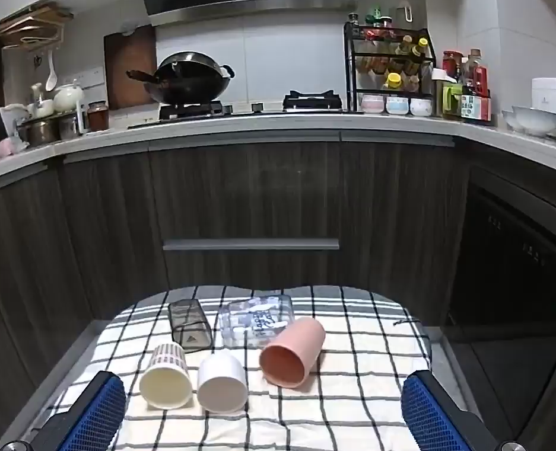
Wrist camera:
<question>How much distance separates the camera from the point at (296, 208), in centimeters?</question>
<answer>114.4 centimeters</answer>
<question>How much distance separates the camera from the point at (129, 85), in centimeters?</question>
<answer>156.7 centimeters</answer>
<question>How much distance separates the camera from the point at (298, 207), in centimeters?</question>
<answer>114.0 centimeters</answer>
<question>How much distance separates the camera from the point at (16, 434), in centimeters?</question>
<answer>79.2 centimeters</answer>
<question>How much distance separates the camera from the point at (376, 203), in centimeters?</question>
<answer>111.3 centimeters</answer>
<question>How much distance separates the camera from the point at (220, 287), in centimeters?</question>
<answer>78.9 centimeters</answer>
